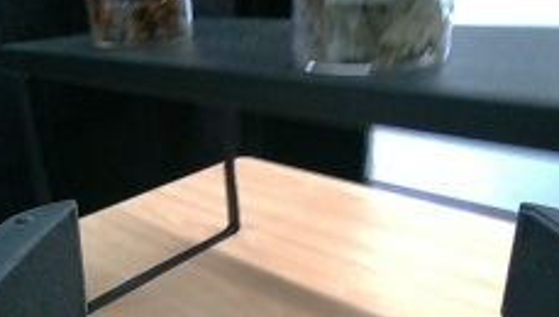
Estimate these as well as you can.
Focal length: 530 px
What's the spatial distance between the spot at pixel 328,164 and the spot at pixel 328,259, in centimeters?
about 121 cm
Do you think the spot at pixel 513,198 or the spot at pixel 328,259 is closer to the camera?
the spot at pixel 328,259
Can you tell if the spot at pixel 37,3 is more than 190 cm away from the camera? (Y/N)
N
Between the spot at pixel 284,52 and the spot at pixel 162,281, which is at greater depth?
the spot at pixel 162,281
